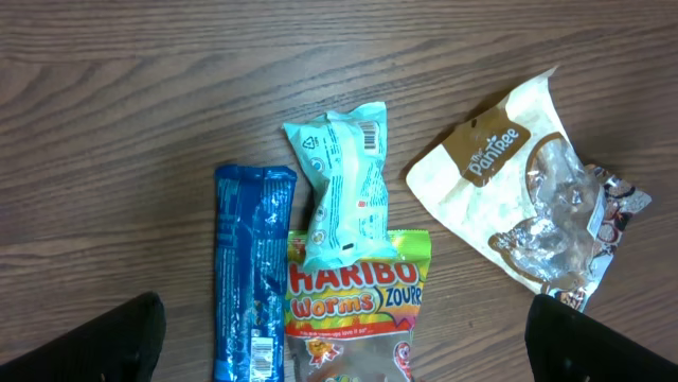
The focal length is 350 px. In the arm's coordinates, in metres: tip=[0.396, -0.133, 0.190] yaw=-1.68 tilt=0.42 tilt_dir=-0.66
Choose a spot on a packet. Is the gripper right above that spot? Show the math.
Packet: at (352, 308)
Where the gripper would land: (287, 212)
Error right in the picture ≈ 0.046 m
Error up in the picture ≈ -0.072 m
Picture right, in the arm's axes = (cos(yaw), sin(yaw)) = (cos(-1.68), sin(-1.68)) = (-0.109, -0.994)
Picture up, in the arm's axes = (-sin(yaw), cos(yaw)) = (0.994, -0.109)
Move = error right × picture right + error up × picture up = 0.046 × (-0.109, -0.994) + (-0.072) × (0.994, -0.109) = (-0.077, -0.038) m
Goal = tip + move = (0.396, -0.133) + (-0.077, -0.038) = (0.319, -0.171) m
Length of the move = √((-0.077)² + (-0.038)²) = 0.086 m
Lined up (within 0.02 m)? 0.086 ≥ 0.02, so no
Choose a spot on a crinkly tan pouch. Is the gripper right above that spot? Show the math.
Crinkly tan pouch: at (502, 184)
Where the gripper would land: (287, 212)
Error right in the picture ≈ 0.190 m
Error up in the picture ≈ 0.020 m
Picture right, in the arm's axes = (cos(yaw), sin(yaw)) = (cos(-1.68), sin(-1.68)) = (-0.109, -0.994)
Picture up, in the arm's axes = (-sin(yaw), cos(yaw)) = (0.994, -0.109)
Move = error right × picture right + error up × picture up = 0.190 × (-0.109, -0.994) + 0.020 × (0.994, -0.109) = (-0.001, -0.191) m
Goal = tip + move = (0.396, -0.133) + (-0.001, -0.191) = (0.395, -0.324) m
Length of the move = √((-0.001)² + (-0.191)²) = 0.191 m
Lined up (within 0.02 m)? 0.191 ≥ 0.02, so no
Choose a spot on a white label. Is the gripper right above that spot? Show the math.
White label: at (599, 210)
Where the gripper would land: (287, 212)
Error right in the picture ≈ 0.297 m
Error up in the picture ≈ -0.007 m
Picture right, in the arm's axes = (cos(yaw), sin(yaw)) = (cos(-1.68), sin(-1.68)) = (-0.109, -0.994)
Picture up, in the arm's axes = (-sin(yaw), cos(yaw)) = (0.994, -0.109)
Move = error right × picture right + error up × picture up = 0.297 × (-0.109, -0.994) + (-0.007) × (0.994, -0.109) = (-0.039, -0.294) m
Goal = tip + move = (0.396, -0.133) + (-0.039, -0.294) = (0.357, -0.427) m
Length of the move = √((-0.039)² + (-0.294)²) = 0.297 m
Lined up (within 0.02 m)? 0.297 ≥ 0.02, so no
